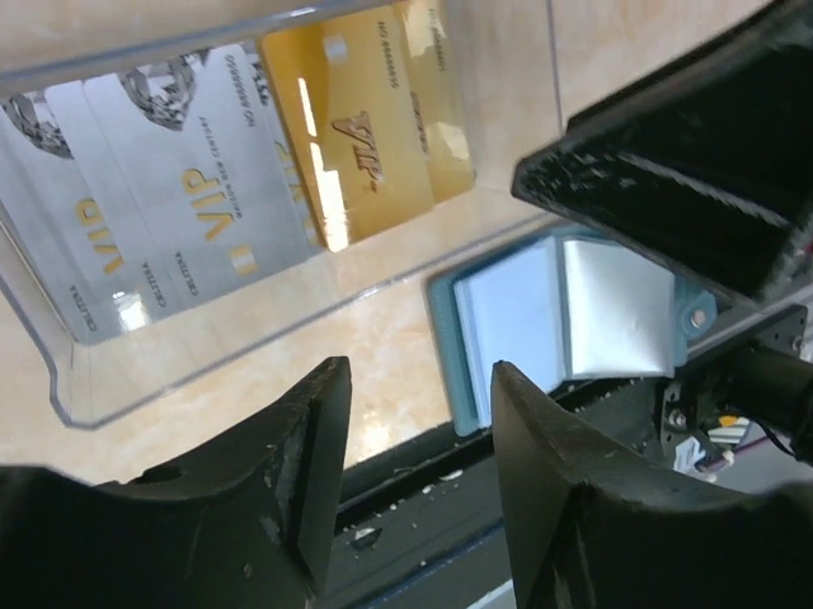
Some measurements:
Q1. Report fingertip-to-gold VIP card at pixel (334,60) range.
A1. 132 mm.

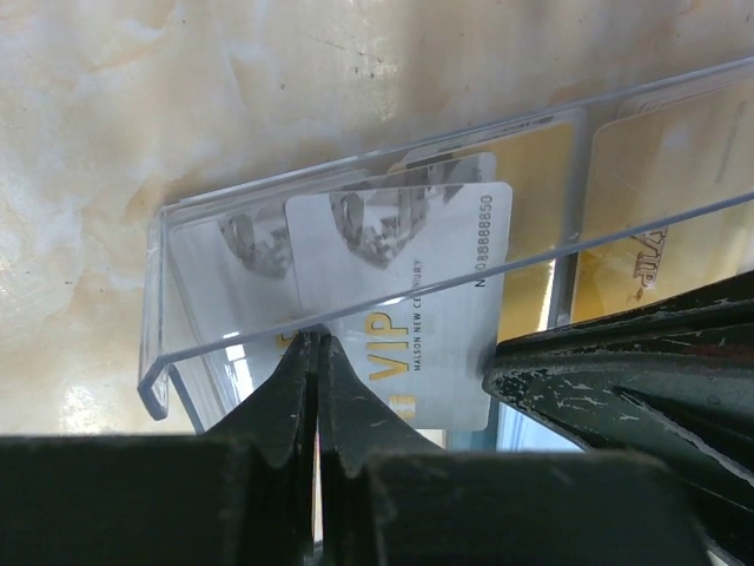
Q2. Report fingertip-to-white card at pixel (382,241) range.
A2. 42 mm.

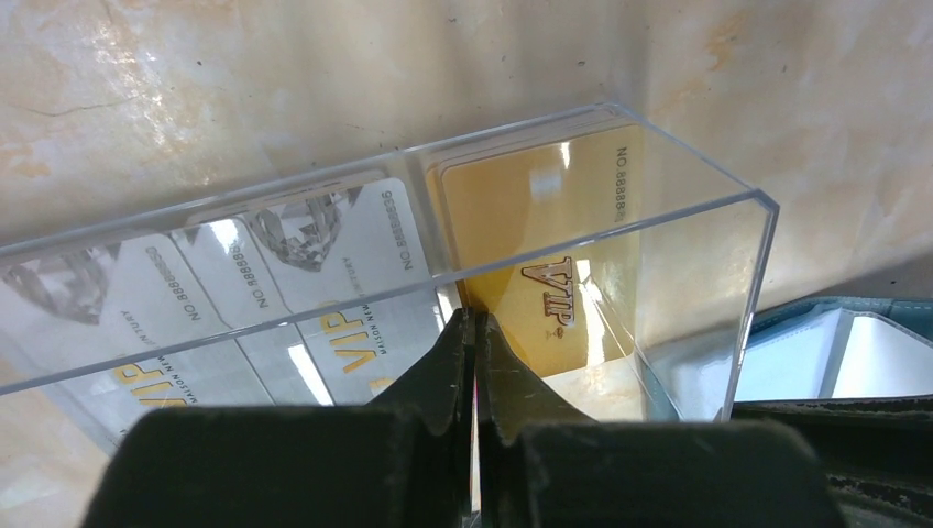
Q3. Report fingertip-to-gold VIP card at pixel (529,198) range.
A3. 45 mm.

